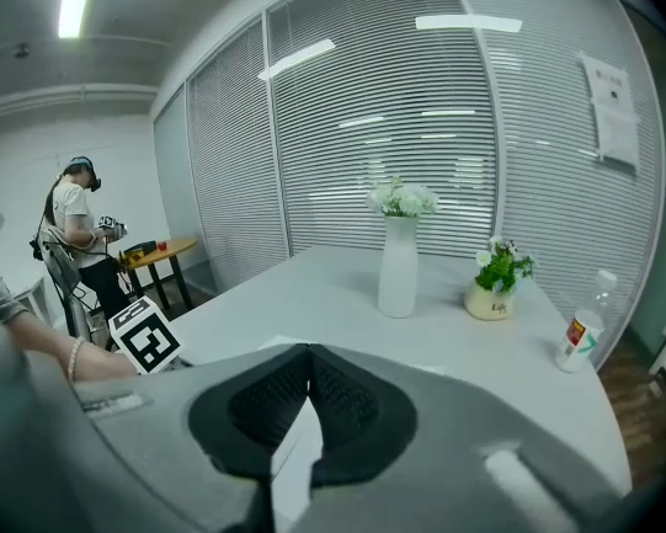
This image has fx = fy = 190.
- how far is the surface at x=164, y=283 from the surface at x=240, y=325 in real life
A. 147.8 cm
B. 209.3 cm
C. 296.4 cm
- C.
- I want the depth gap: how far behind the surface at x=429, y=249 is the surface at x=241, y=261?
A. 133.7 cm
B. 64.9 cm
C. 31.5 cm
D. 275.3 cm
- B.
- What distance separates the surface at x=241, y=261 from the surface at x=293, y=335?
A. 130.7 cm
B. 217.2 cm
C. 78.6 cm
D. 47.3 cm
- A.
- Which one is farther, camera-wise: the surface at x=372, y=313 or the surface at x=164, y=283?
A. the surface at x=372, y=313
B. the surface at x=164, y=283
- B.
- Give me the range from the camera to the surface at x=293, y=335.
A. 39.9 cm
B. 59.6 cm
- A.
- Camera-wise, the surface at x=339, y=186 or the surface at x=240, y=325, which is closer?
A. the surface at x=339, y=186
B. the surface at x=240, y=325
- B.
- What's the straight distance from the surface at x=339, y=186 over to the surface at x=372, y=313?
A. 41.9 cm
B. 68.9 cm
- B.
